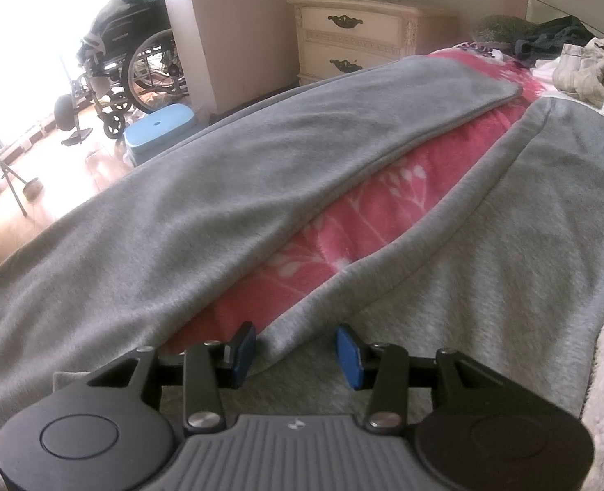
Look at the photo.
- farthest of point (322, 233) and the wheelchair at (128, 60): wheelchair at (128, 60)
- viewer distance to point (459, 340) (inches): 6.0
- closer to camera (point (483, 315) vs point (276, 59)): point (483, 315)
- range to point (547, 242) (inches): 7.8
